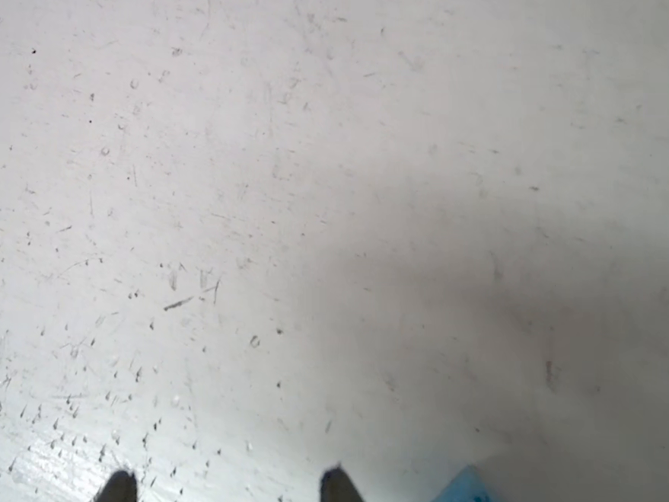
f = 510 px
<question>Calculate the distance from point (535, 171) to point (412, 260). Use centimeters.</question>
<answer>approximately 4.7 cm</answer>
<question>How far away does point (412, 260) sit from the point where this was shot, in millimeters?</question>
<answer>approximately 181 mm</answer>
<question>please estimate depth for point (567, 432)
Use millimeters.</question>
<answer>approximately 172 mm</answer>
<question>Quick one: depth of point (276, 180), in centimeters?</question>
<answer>approximately 18.7 cm</answer>
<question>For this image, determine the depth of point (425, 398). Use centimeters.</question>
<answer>approximately 17.6 cm</answer>
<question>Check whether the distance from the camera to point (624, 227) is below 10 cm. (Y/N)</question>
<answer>N</answer>
